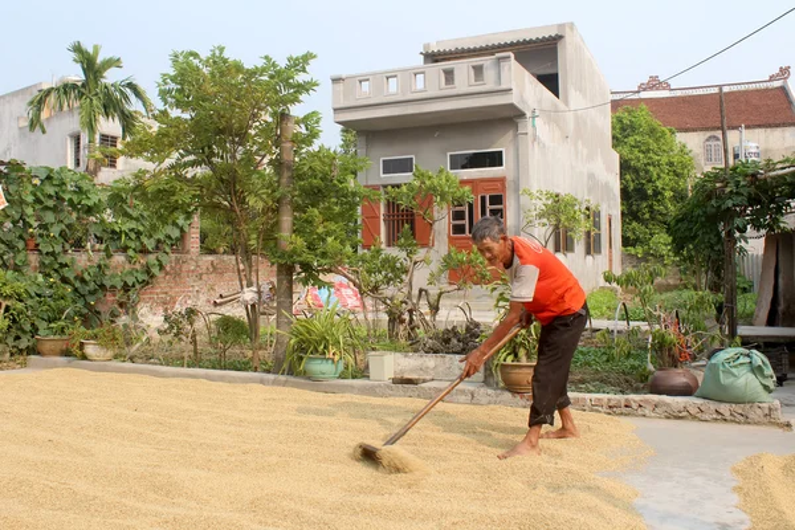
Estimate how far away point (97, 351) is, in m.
8.109
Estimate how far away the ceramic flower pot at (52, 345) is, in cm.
870.3
